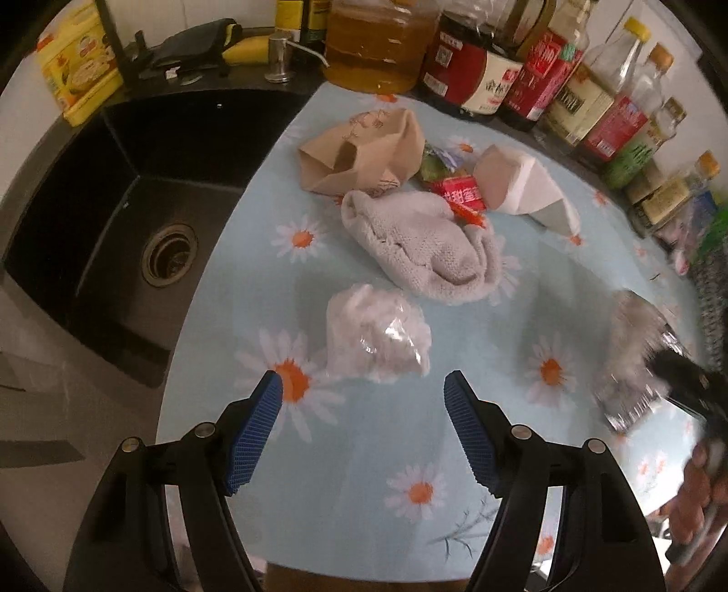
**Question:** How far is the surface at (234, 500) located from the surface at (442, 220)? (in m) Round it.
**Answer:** Close to 0.20 m.

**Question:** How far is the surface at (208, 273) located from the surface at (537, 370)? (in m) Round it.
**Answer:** Close to 0.23 m.

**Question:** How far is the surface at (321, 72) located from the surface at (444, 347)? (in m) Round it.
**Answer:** Close to 0.32 m.

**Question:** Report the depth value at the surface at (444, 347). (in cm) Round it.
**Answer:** 17 cm from the camera.

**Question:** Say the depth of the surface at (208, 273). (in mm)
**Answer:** The surface at (208, 273) sits about 158 mm away.

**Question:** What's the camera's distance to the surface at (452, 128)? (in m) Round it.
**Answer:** It's roughly 0.24 m from the lens.

